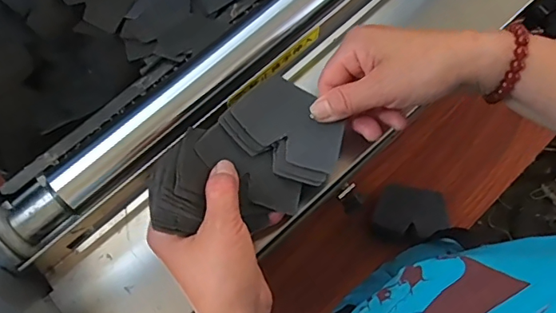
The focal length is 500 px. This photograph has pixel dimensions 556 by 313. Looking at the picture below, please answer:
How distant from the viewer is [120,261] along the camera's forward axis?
15.49 inches

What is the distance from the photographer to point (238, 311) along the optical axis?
305 mm

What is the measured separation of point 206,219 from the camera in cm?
32.4

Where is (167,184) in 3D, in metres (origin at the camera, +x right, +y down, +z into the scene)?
(-0.072, 0.018, 0.322)

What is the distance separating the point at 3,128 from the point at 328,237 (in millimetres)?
375

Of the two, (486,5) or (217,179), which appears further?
(486,5)

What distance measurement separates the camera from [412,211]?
0.563 m

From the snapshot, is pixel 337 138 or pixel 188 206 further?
pixel 337 138

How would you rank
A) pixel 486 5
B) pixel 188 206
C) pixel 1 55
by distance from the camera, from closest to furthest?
pixel 188 206, pixel 486 5, pixel 1 55

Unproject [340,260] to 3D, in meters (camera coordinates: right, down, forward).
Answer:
(0.077, 0.128, 0.609)

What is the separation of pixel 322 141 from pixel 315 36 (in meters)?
0.102

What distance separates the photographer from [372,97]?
1.135ft

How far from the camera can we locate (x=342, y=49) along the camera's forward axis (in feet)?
1.165

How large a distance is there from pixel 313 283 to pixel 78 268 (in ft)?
1.062

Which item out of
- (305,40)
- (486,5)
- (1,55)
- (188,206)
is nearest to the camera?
(188,206)

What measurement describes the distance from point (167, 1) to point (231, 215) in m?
0.304

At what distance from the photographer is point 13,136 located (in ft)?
1.600

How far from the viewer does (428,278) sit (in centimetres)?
31.9

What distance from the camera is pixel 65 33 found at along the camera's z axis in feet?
1.713

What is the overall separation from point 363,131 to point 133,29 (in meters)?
0.275

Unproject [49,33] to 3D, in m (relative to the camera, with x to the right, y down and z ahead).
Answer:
(-0.236, -0.127, 0.513)

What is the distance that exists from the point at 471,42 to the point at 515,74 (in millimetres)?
35

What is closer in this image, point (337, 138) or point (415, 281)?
point (415, 281)
